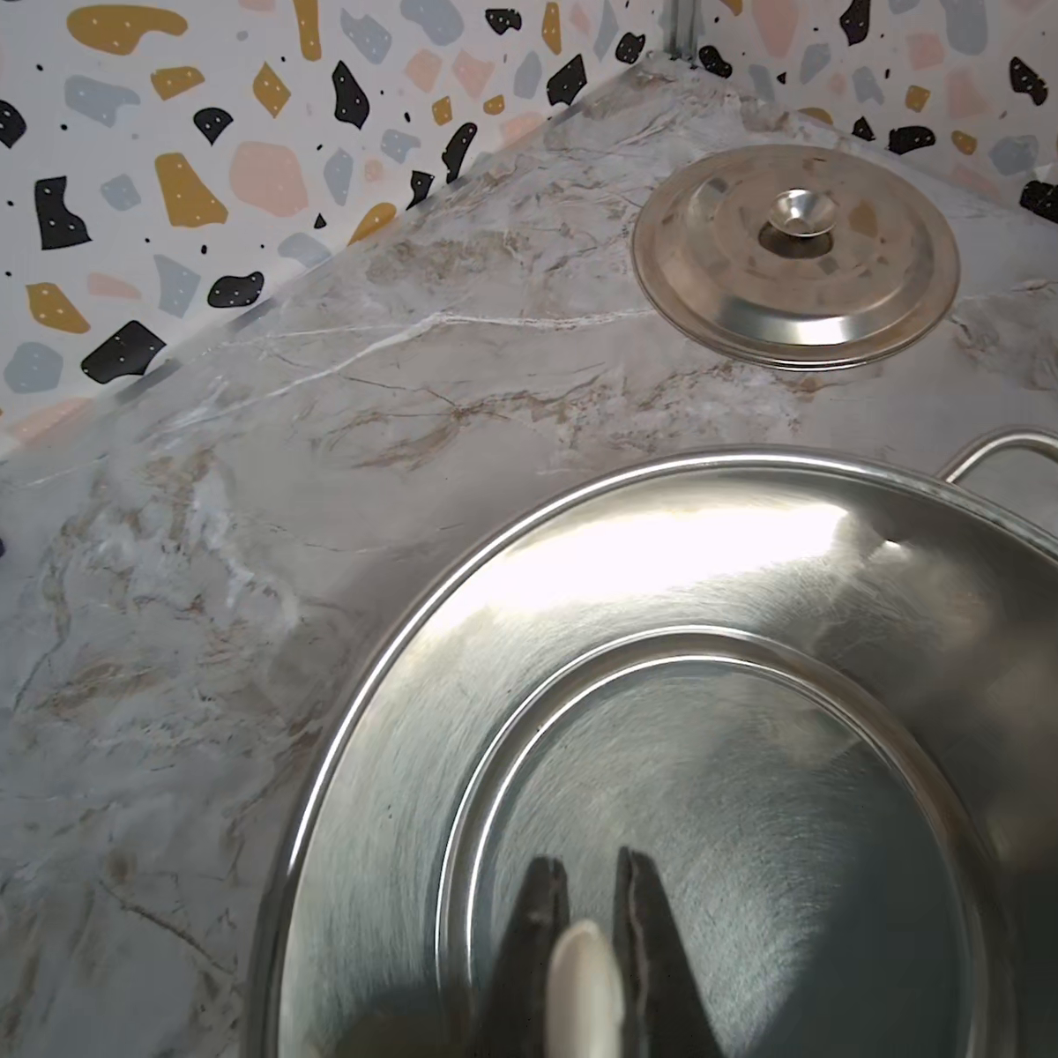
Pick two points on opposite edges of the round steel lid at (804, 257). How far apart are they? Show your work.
True span ≈ 25.9 cm
Opposite edges: (633, 257), (957, 257)
Span in the image = 957 - 633 = 324 px
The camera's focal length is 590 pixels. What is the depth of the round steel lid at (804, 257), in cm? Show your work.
Depth = focal length · true span / span in the image = 590 · 25.9 / 324 = 47.2 cm
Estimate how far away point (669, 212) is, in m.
0.51
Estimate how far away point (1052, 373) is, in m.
0.42
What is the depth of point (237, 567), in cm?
37.7
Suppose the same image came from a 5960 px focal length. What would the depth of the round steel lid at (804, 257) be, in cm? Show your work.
Depth = focal length · true span / span in the image = 5960 · 25.9 / 324 = 476.4 cm
